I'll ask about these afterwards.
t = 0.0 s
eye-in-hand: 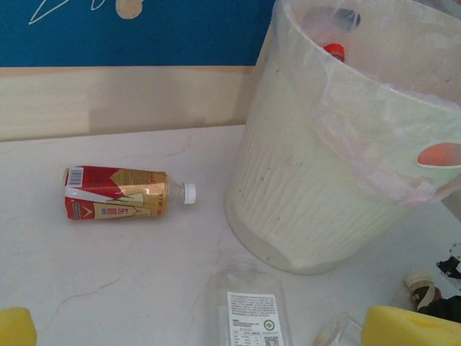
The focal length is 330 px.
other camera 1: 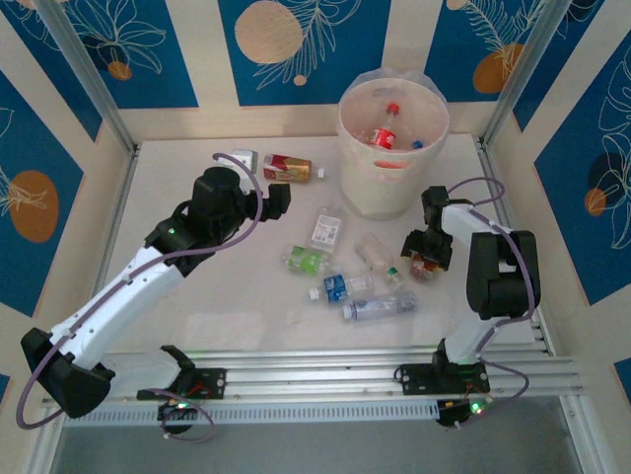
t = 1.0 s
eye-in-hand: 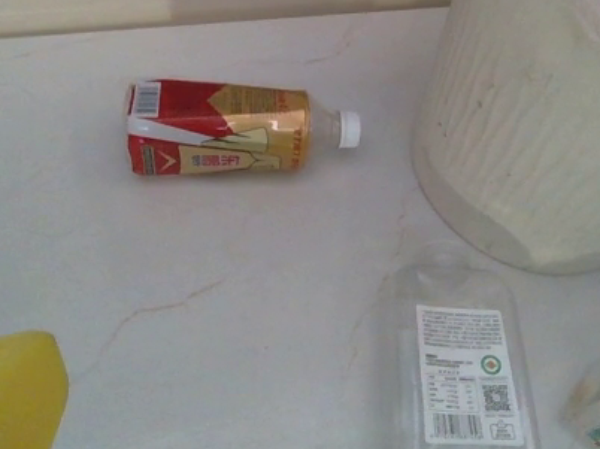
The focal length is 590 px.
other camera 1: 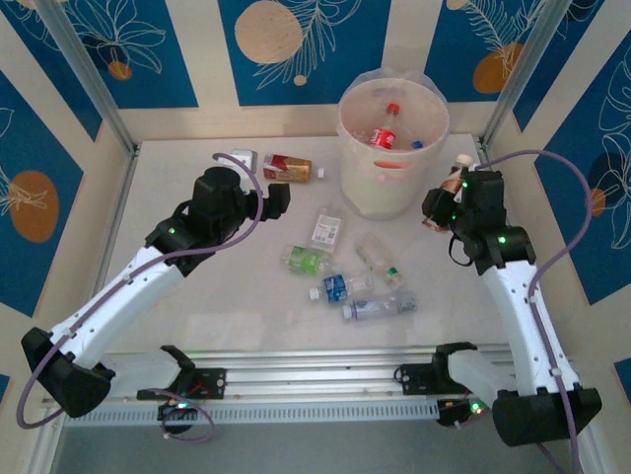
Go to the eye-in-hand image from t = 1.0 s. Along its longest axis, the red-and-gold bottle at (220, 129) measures 17.9 cm.
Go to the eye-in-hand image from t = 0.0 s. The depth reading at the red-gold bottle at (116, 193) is 43.7 cm.
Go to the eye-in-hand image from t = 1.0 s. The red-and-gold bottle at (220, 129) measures 6.7 cm across.
